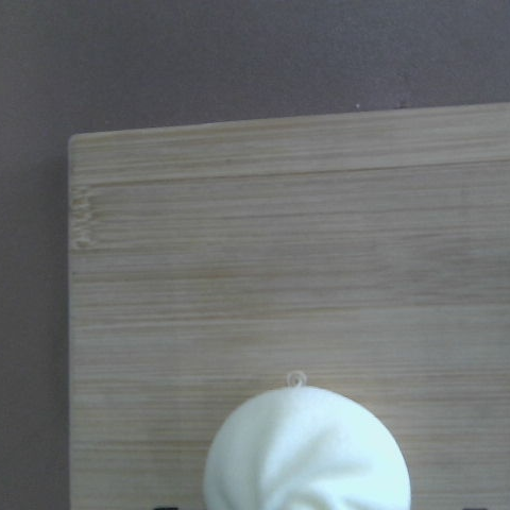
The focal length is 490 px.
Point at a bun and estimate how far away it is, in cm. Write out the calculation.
Pixel: (306, 452)
Edge pixels: (210, 447), (398, 447)
Apparent span = 398 - 210 = 188 px
Physical span: about 5.3 cm
Distance from the camera = focal length * physical span / apparent span = 490 * 5.3 / 188 = 13.8 cm
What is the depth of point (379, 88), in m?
0.180
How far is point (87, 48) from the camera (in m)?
0.192
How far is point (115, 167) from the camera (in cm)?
17.1
